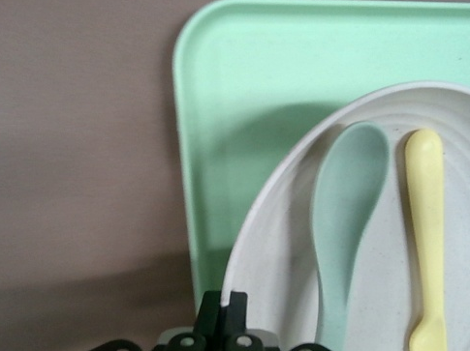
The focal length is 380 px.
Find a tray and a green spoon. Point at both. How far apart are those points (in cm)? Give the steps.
Tray: at (266, 67), depth ≈ 19.4 cm
Green spoon: at (352, 175), depth ≈ 18.1 cm
Difference in the image plane ≈ 7.0 cm
Depth difference = 19.4 - 18.1 = 1.3 cm
Total distance = sqrt(difference in the image plane^2 + depth difference^2) = sqrt(7.0^2 + 1.3^2) = 7.1 cm
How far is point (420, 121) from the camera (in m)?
0.19
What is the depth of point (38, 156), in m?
0.17
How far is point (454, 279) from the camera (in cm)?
22.2
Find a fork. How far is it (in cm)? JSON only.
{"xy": [424, 148], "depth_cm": 19.1}
